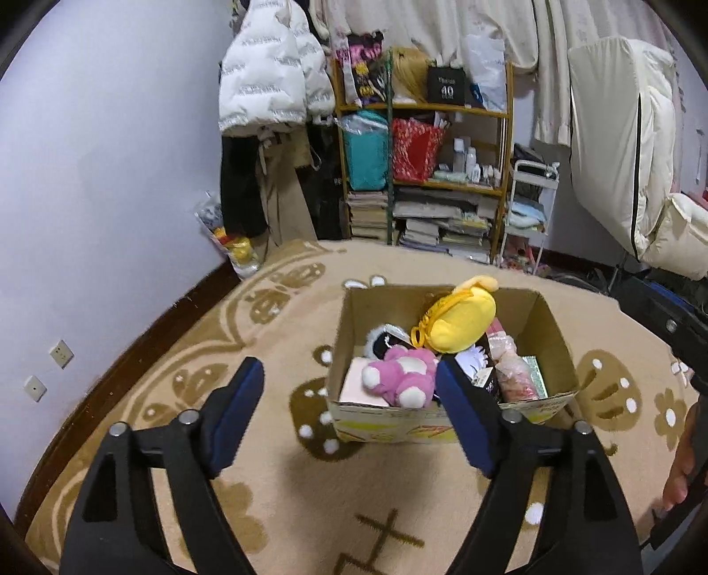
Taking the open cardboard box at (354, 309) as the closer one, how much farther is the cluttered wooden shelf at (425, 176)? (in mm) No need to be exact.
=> 677
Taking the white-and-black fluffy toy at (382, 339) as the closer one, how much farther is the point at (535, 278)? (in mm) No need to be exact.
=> 181
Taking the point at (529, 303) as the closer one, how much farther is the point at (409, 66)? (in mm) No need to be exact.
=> 477
